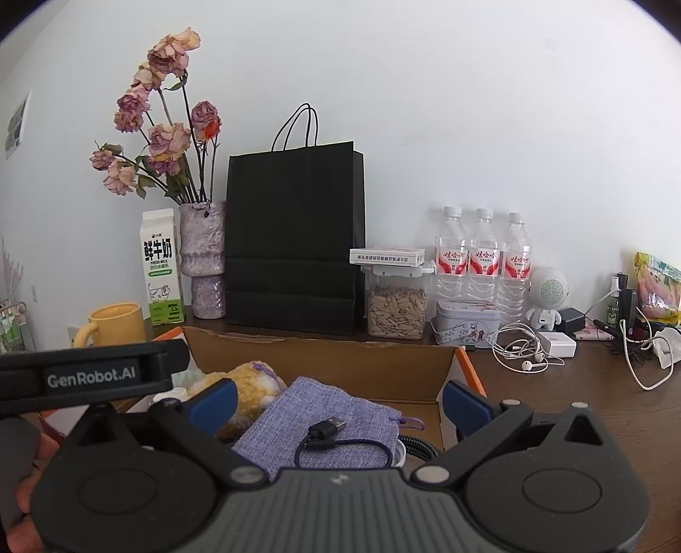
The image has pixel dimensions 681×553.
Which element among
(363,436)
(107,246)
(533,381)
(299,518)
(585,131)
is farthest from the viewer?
(107,246)

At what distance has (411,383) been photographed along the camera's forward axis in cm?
32.3

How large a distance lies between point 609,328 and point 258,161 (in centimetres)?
76.9

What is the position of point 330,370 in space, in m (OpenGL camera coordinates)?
(-0.011, -0.067, -0.334)

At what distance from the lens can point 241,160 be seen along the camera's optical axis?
526 mm

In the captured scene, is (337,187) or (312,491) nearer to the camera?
(312,491)

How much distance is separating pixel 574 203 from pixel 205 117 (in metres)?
0.711

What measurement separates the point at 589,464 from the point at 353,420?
0.570 ft

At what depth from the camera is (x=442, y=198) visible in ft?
1.817

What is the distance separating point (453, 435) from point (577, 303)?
0.508m

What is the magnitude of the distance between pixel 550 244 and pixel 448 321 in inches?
11.51

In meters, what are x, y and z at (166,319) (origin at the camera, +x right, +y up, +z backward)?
(-0.356, -0.025, -0.579)

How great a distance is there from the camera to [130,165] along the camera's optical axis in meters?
0.481

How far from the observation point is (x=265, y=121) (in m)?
0.588

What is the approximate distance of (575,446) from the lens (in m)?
0.054

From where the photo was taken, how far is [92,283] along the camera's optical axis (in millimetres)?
853

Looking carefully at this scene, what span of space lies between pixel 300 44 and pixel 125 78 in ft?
2.084

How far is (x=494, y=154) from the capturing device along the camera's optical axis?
0.505 meters

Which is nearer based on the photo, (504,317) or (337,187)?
(337,187)

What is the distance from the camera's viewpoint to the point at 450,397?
11.9 cm

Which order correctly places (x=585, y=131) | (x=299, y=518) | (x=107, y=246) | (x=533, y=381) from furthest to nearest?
(x=107, y=246) > (x=585, y=131) > (x=533, y=381) > (x=299, y=518)

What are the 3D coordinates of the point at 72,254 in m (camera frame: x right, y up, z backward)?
(-1.007, 0.198, -0.859)

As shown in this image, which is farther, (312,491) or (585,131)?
(585,131)
